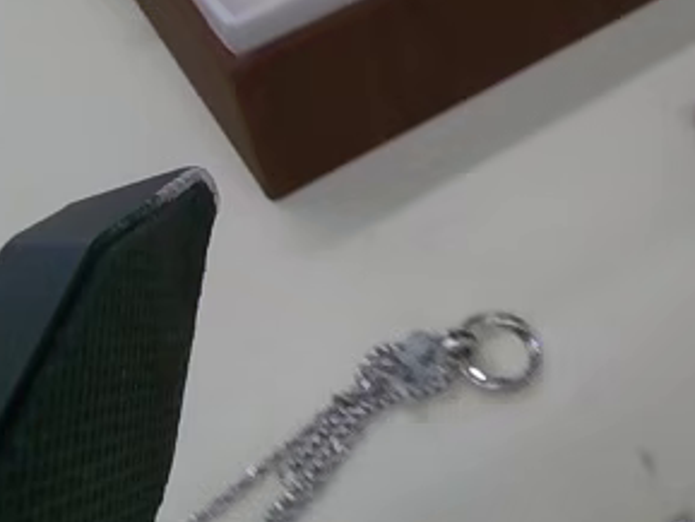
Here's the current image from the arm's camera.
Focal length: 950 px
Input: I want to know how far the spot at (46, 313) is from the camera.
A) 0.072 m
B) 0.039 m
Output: A
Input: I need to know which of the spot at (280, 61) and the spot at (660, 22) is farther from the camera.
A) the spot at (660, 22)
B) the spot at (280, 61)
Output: A
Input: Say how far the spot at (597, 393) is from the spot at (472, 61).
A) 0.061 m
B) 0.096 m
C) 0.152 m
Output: B
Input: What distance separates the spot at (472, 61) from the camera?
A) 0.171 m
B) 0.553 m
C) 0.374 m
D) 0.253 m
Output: D
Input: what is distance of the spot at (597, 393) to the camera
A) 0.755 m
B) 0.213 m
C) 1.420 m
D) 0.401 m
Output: B
